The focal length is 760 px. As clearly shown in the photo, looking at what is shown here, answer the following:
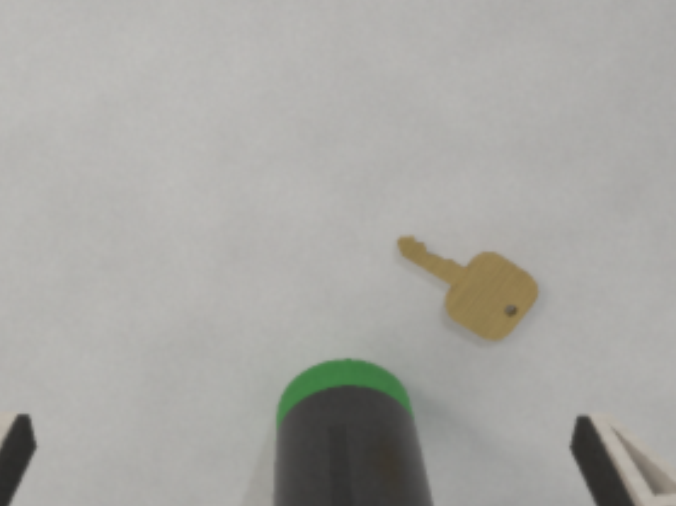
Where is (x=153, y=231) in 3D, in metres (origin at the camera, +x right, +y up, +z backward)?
(-0.051, 0.006, -0.210)

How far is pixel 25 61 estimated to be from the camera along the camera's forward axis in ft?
0.62

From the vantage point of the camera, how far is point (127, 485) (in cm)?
24.4

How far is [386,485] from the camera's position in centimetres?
17.5

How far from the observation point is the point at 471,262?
21.7 centimetres

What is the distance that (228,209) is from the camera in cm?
20.9

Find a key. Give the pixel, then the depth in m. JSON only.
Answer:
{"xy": [478, 289], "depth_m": 0.218}

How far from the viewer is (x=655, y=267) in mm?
222

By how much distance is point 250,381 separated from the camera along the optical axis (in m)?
0.23

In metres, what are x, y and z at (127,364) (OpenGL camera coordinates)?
(-0.064, -0.034, -0.226)

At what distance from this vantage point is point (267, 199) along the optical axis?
208mm
